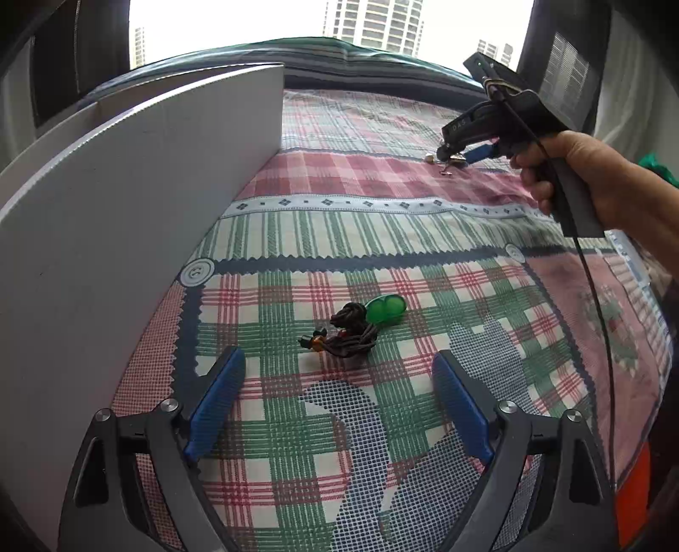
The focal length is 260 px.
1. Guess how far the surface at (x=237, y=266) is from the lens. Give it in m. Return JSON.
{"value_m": 0.146}
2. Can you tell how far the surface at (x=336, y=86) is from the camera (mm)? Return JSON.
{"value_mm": 459}
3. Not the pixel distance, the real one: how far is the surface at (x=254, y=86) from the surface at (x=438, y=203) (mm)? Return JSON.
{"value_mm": 186}
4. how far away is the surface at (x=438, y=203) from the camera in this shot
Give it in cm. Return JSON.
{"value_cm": 21.8}
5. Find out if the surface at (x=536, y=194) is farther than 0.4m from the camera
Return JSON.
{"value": false}
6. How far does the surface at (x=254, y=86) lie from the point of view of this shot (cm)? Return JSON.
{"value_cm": 15.4}
